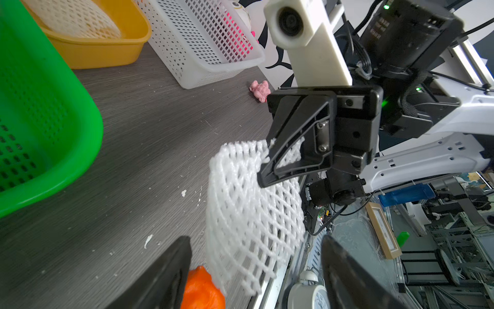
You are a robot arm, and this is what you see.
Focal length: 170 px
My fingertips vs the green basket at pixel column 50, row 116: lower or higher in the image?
lower

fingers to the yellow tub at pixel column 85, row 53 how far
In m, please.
0.320 metres

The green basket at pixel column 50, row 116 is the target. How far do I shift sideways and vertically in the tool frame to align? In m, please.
left: 0.206 metres, then up: 0.036 metres

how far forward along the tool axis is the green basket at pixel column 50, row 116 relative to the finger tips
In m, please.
0.109 metres

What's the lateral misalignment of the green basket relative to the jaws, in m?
left: 0.206 metres

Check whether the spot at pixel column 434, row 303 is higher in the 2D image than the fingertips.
no

